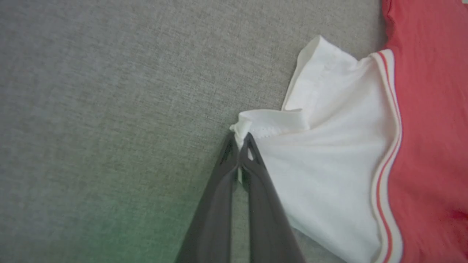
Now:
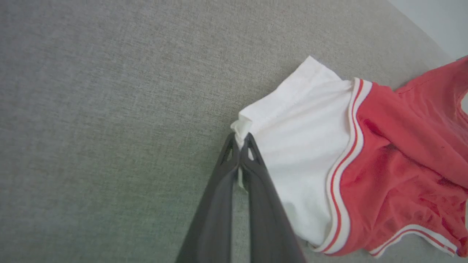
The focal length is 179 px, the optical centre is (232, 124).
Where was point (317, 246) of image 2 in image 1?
out of view
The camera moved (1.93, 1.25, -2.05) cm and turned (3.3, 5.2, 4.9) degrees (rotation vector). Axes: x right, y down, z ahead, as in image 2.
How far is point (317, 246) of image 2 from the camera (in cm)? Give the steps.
Match in image 1: out of view, so can't triangulate
Depth by eye ≈ 12.7 cm
